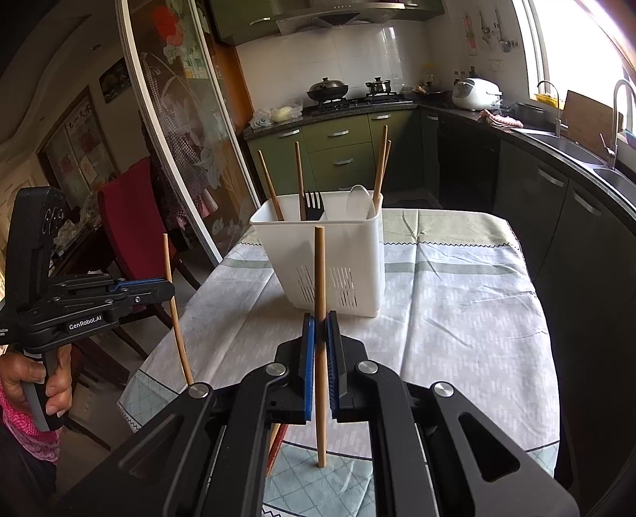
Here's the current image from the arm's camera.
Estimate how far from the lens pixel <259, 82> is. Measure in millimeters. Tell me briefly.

Looking through the camera, pixel <259, 82> is about 1662 millimeters away.

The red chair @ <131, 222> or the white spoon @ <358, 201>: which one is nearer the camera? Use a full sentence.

From the camera's viewpoint, the closer of the red chair @ <131, 222> and the white spoon @ <358, 201> is the white spoon.

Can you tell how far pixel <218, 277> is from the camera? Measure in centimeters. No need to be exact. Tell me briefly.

The camera is separated from pixel <218, 277> by 47 centimeters.

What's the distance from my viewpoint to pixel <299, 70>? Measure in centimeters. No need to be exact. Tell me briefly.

Pixel <299, 70> has a depth from the camera of 161 centimeters.

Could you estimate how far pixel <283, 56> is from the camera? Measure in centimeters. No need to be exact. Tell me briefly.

The depth of pixel <283, 56> is 152 centimeters.

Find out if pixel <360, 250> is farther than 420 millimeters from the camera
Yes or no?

No

